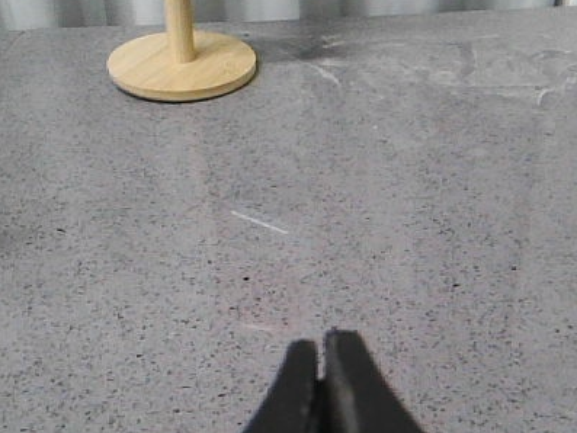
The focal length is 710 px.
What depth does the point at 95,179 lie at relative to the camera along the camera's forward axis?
48.8 cm

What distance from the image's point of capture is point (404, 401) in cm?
32.0

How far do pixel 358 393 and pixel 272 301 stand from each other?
0.939 feet

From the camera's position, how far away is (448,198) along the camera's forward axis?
0.453 meters

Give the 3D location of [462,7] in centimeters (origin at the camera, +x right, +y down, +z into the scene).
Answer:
(18.8, -22.5, 76.2)

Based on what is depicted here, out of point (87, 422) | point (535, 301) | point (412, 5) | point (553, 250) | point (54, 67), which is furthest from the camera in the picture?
point (412, 5)

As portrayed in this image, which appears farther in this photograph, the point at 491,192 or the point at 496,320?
the point at 491,192

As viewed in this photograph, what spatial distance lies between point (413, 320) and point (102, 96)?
13.94 inches

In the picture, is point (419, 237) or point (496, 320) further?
point (419, 237)

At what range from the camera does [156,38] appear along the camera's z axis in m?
0.662

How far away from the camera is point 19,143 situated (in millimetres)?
535

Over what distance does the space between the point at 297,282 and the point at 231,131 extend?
18.5 cm

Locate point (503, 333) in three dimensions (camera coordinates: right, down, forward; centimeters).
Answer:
(10.6, 5.8, 35.1)

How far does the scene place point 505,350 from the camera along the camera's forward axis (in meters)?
0.342

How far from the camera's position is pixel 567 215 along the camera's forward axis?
431 mm

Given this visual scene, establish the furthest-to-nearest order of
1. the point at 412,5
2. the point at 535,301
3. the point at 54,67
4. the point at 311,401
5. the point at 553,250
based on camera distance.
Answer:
1. the point at 412,5
2. the point at 54,67
3. the point at 553,250
4. the point at 535,301
5. the point at 311,401

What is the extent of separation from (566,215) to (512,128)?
116 millimetres

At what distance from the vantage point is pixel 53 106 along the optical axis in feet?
1.918

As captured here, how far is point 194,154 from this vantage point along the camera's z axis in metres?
0.511

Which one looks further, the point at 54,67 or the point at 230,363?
the point at 54,67

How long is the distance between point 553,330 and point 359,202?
0.483 ft

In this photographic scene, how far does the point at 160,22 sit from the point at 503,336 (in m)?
0.535

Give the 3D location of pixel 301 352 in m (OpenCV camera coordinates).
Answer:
(0.002, 0.020, 0.105)
